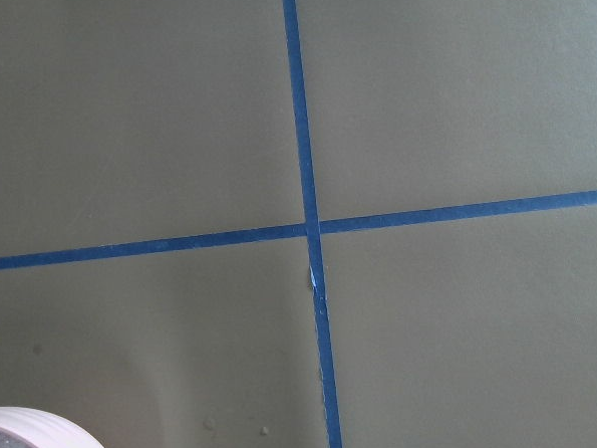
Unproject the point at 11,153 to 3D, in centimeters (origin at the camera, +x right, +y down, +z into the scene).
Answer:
(-23.7, -5.9, 38.6)

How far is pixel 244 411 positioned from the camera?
36.1 centimetres

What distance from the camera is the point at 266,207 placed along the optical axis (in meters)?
0.363

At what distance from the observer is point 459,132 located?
0.350m

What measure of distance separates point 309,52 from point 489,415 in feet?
1.007

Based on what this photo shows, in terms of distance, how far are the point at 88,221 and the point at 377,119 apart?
24.5cm

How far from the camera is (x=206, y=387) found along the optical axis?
36.4cm

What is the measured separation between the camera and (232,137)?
36.8 centimetres

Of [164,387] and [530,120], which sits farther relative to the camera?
[164,387]

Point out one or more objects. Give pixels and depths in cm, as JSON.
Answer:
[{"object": "bowl", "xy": [48, 425], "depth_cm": 30.2}, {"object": "brown paper-covered table", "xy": [467, 96], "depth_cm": 35.0}]

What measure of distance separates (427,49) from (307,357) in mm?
254

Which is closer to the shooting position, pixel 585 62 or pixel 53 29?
pixel 585 62

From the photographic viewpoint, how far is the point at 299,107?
363 millimetres

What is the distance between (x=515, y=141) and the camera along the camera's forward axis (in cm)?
34.5

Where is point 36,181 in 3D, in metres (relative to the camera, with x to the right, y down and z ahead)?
(-0.214, -0.035, 0.383)

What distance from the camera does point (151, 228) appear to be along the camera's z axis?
373 mm

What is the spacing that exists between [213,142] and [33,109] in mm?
155
